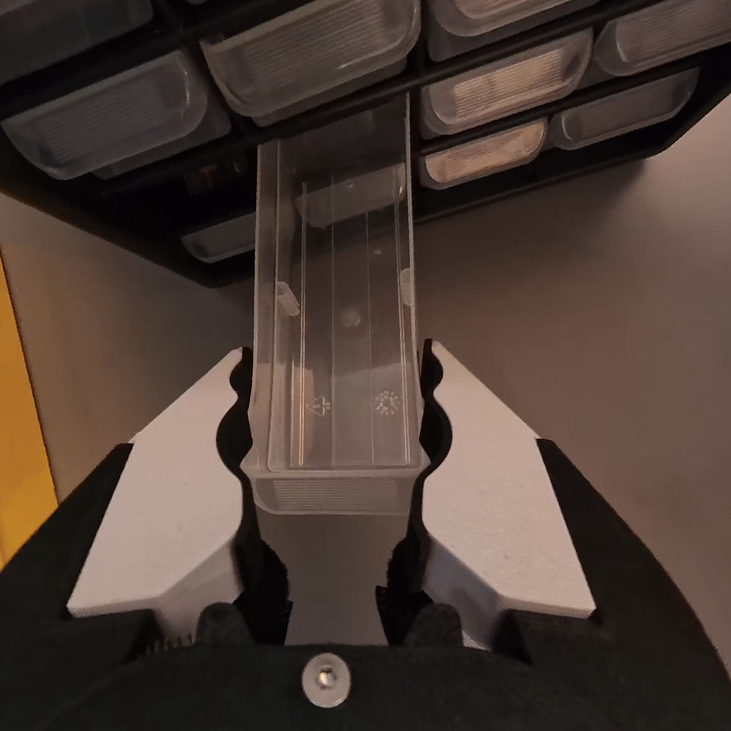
- Determine the distance from the black cabinet at (141,214) to pixel (710,587). [inches]
- 13.3 in
- Find the depth of the black cabinet at (141,214). [inches]
- 6.9 in
- How much extra depth does pixel (594,408) have over pixel (119,175) in inches?
- 3.6 in
- What distance is there between pixel (119,175) and pixel (297,139) in inches?
- 2.7 in
